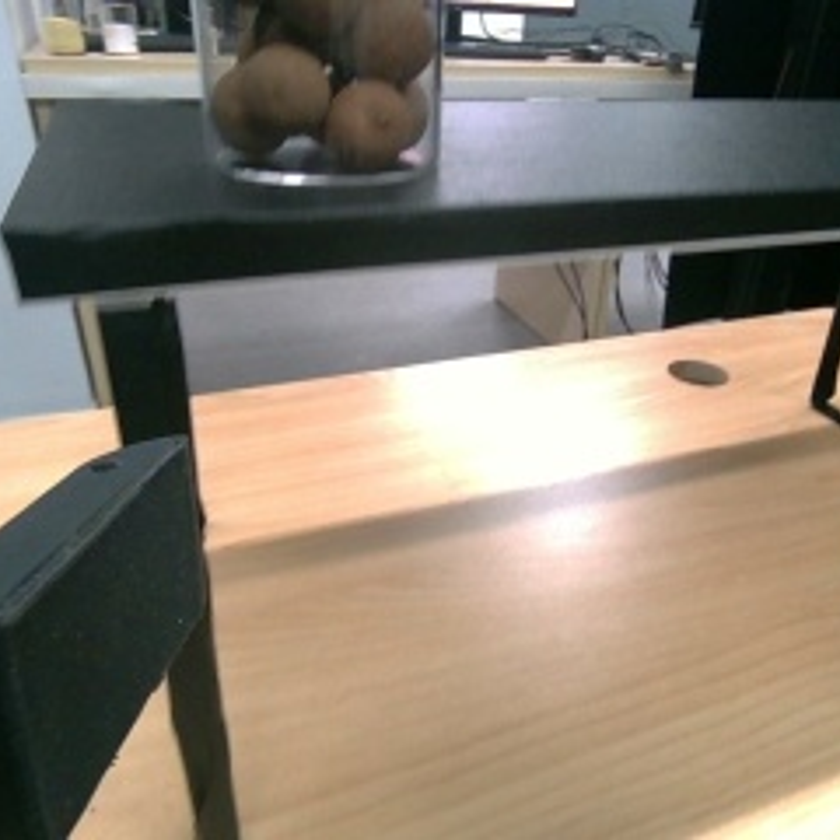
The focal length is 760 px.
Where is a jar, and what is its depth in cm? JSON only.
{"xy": [316, 64], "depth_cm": 18.3}
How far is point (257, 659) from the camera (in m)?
0.331
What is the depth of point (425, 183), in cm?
19.6
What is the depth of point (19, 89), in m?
1.324
